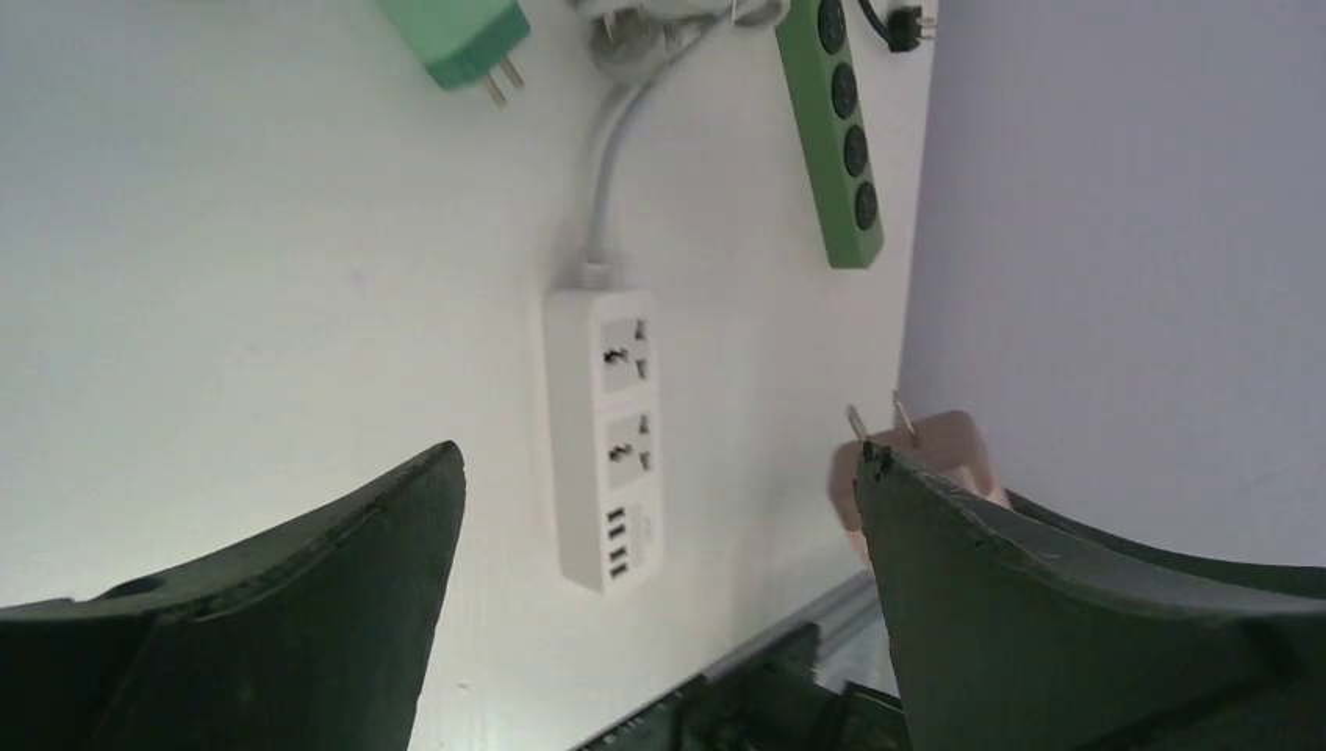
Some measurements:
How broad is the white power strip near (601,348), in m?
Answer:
0.057
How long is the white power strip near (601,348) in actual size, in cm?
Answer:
15.5
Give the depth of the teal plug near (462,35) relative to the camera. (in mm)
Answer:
245
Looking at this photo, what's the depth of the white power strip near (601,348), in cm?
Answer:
31.7
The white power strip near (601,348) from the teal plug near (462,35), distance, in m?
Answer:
0.140
